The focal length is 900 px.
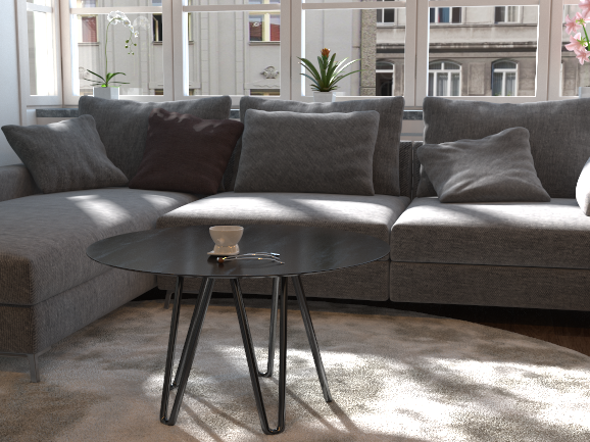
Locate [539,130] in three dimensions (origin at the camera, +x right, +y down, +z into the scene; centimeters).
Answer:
(111, -41, 411)

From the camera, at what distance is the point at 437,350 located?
10.3 feet

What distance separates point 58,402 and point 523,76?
186 feet

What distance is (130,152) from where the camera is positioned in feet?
14.7

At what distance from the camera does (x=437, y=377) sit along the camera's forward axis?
2.84m

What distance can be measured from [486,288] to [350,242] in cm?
100

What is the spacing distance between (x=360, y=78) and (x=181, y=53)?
55.4 m

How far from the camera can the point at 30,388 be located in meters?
2.74

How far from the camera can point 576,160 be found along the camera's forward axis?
405 centimetres

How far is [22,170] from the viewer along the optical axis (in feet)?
13.8

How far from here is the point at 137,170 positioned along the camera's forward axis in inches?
173

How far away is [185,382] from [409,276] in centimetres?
130

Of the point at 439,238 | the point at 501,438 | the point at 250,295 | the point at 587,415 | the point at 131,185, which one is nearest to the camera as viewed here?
the point at 501,438

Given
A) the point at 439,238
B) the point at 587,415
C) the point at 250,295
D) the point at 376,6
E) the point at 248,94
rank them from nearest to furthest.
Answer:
the point at 587,415 → the point at 439,238 → the point at 250,295 → the point at 376,6 → the point at 248,94

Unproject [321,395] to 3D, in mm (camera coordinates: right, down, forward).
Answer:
(77, 518, 2674)

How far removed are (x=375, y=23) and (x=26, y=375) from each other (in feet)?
190

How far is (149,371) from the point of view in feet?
9.54

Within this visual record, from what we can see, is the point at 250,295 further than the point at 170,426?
Yes

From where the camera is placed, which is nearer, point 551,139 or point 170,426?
point 170,426

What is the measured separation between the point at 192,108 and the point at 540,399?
8.20 feet

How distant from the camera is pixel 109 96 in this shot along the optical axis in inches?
197

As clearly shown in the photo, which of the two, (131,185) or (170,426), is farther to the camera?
(131,185)

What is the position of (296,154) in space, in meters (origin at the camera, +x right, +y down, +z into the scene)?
(0.01, -0.31, 4.19)
